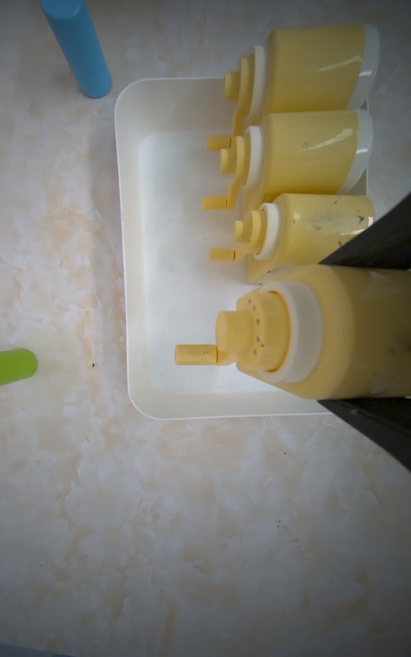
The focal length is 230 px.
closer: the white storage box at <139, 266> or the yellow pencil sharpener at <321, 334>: the yellow pencil sharpener
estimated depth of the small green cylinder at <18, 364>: 0.204 m
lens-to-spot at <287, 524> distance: 0.232 m
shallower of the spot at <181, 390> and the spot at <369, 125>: the spot at <369, 125>
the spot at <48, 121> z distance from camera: 0.220 m
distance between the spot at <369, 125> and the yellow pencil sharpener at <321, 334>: 0.152 m
